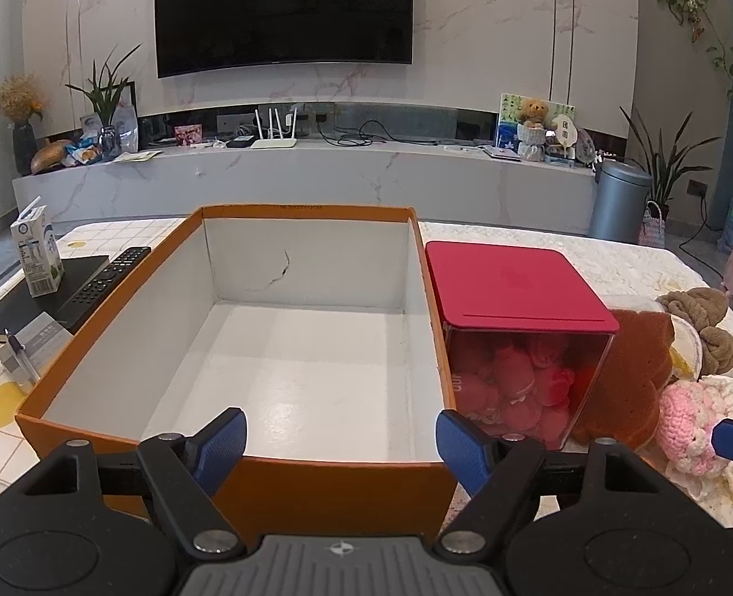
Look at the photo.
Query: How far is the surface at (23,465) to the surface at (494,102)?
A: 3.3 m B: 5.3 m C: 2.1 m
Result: C: 2.1 m
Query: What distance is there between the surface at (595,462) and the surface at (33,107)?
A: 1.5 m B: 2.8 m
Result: B: 2.8 m
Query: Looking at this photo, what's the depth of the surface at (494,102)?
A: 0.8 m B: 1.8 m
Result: B: 1.8 m
